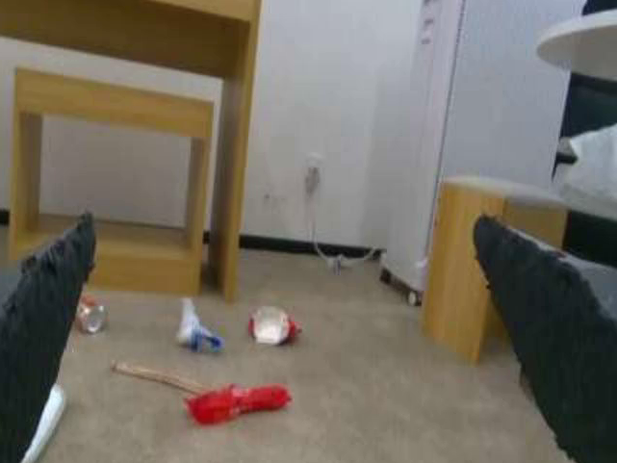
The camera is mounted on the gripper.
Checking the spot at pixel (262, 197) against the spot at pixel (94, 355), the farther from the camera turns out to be the spot at pixel (262, 197).
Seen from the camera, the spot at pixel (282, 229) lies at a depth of 7.3ft.
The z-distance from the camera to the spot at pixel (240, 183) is 4.8ft.
